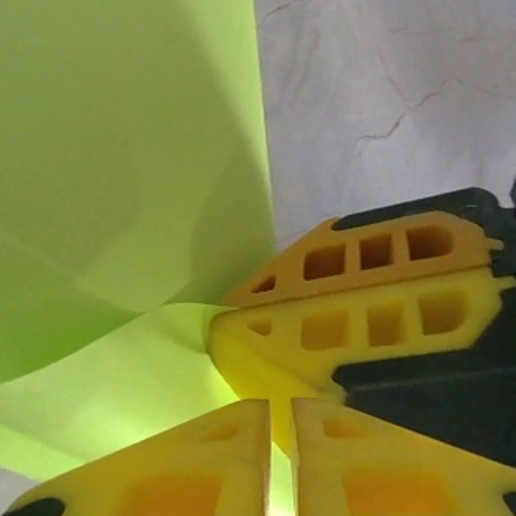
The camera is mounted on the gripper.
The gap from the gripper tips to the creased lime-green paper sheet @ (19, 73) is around 7.6 cm.
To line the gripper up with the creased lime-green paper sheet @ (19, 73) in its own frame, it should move 4.6 cm to the left and 4.4 cm up.
